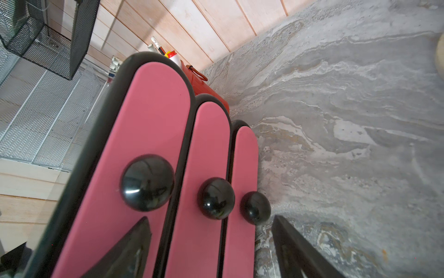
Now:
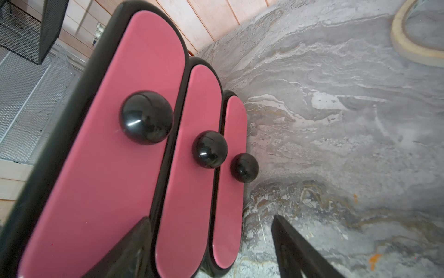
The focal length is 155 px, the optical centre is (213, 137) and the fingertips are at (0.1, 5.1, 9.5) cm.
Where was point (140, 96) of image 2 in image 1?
[141, 163]
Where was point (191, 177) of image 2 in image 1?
[197, 226]
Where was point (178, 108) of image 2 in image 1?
[182, 159]
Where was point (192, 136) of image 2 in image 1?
[197, 183]
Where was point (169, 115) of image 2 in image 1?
[170, 177]
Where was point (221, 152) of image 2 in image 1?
[228, 201]
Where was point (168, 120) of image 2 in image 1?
[169, 183]
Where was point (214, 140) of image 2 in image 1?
[219, 190]
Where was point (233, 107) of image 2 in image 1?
[243, 139]
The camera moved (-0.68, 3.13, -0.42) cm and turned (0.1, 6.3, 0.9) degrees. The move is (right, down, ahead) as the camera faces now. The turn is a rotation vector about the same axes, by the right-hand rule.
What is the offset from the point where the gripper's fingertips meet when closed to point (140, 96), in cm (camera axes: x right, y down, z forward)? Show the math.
Match in image 1: (141, 163)
Lens distortion: small, but non-square pixels can throw off triangulation
Depth by eye ≈ 8.8 cm
Right of the camera ≈ -4.1 cm
Down from the camera ≈ -2.1 cm
Offset = (right, down, depth) - fingertips = (-4.1, -2.1, 8.8) - (0.1, 5.1, 9.5) = (-4.2, -7.2, -0.7) cm
If I closed now, would that point be between the fingertips? no
